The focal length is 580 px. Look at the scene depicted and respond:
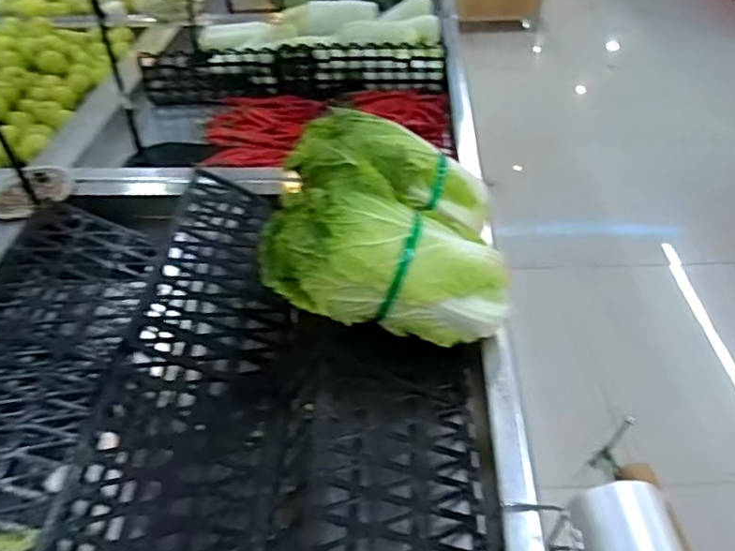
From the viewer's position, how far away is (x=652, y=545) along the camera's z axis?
0.60 meters

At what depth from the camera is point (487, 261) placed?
27.50 inches

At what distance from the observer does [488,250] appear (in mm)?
710

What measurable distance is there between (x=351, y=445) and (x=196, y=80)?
42.27 inches

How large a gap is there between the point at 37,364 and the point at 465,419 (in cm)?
55.8

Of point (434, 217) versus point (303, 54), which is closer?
point (434, 217)

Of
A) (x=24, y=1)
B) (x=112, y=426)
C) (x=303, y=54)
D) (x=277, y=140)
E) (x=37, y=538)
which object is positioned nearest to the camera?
(x=37, y=538)

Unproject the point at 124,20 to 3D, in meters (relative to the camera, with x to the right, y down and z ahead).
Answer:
(-0.716, -0.755, 1.739)

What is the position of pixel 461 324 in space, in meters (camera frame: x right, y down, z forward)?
(0.115, 0.059, 0.706)

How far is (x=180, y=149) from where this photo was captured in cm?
124.4

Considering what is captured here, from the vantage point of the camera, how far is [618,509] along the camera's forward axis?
62.6cm

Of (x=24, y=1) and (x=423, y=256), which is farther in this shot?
(x=24, y=1)

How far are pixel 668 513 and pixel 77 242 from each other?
89.5 centimetres

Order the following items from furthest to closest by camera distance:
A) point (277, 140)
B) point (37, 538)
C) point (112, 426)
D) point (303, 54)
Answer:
point (303, 54) > point (277, 140) > point (112, 426) > point (37, 538)

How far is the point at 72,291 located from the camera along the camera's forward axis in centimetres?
88.4

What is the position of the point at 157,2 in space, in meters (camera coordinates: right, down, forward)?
(-0.656, -0.856, 1.838)

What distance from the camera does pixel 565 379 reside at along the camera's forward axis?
1.71m

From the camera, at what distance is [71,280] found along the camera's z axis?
894 millimetres

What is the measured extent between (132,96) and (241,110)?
0.29 metres

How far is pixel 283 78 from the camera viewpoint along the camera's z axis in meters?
1.41

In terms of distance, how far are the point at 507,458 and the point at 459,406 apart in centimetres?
11.6

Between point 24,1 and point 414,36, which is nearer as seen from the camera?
point 414,36

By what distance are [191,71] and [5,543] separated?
111.3cm
